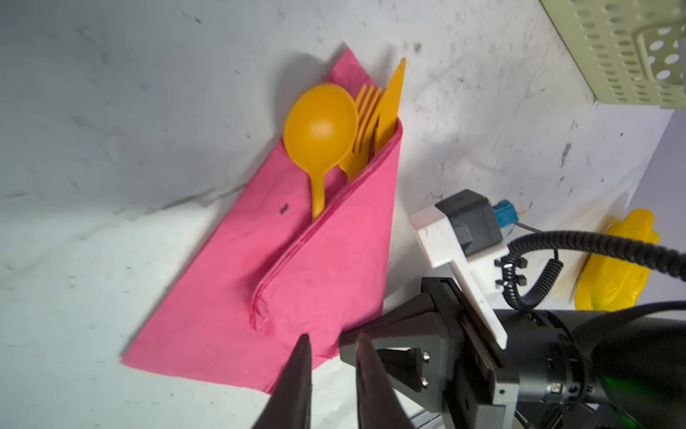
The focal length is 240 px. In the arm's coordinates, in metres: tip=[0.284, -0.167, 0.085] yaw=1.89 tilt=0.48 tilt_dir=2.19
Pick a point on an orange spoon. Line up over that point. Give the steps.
Orange spoon: pixel (319, 126)
Going straight down, the gripper lands at: (286, 266)
Offset right in the picture ≈ 0.019 m
Offset up in the picture ≈ 0.077 m
Picture right, in the arm's axes = (cos(yaw), sin(yaw)) = (cos(1.89), sin(1.89)) = (-0.314, 0.949)
Picture up, in the arm's axes = (-sin(yaw), cos(yaw)) = (-0.949, -0.314)
Move = offset right * picture right + offset up * picture up = 0.019 * (-0.314, 0.949) + 0.077 * (-0.949, -0.314) = (-0.079, -0.006) m
Goal = tip + move = (0.284, -0.167) + (-0.079, -0.006) = (0.205, -0.173) m
Length of the move = sqrt((-0.079)^2 + (-0.006)^2) = 0.079 m
Lined up to begin with (within 0.02 m)? 0.079 >= 0.02, so no
